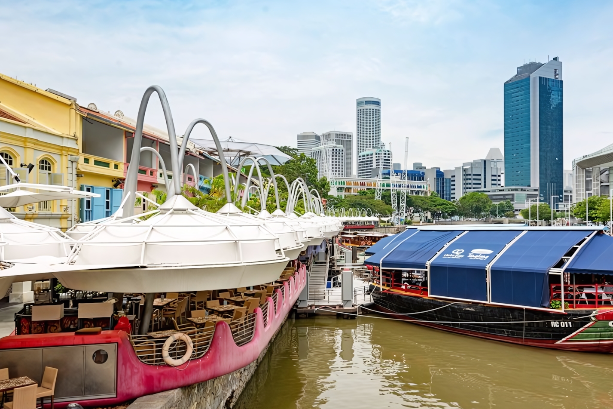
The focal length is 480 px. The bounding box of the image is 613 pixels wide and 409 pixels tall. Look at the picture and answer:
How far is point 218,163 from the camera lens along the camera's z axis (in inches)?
2132

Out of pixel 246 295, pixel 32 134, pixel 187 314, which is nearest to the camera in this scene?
pixel 187 314

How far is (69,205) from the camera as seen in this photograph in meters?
26.5

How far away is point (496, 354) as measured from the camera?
21.6m

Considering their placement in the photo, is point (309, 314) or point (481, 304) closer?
point (481, 304)

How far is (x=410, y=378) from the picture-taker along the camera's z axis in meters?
18.8

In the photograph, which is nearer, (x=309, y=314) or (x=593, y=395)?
(x=593, y=395)

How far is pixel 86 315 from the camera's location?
10.8 metres

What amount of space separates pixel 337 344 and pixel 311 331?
9.12 ft

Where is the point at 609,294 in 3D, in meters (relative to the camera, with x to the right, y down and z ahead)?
(13.83, 4.10, 22.04)

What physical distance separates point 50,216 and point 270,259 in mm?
18007

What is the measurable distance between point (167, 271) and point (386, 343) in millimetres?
16250

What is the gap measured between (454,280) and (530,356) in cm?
489

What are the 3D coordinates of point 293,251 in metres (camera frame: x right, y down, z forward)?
(-0.52, 1.84, 19.01)

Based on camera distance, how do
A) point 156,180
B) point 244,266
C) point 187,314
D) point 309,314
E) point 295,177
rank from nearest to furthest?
point 244,266 < point 187,314 < point 309,314 < point 156,180 < point 295,177

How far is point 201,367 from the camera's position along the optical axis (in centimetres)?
1095

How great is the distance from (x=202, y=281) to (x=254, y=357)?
180 inches

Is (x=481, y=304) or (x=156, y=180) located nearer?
(x=481, y=304)

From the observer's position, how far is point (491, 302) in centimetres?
2297

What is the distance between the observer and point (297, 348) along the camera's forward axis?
22.8m

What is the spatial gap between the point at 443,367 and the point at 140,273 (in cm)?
1462

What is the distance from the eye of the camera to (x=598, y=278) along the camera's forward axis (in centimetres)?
2379

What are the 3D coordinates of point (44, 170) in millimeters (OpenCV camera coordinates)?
(-13280, -1739, 24535)
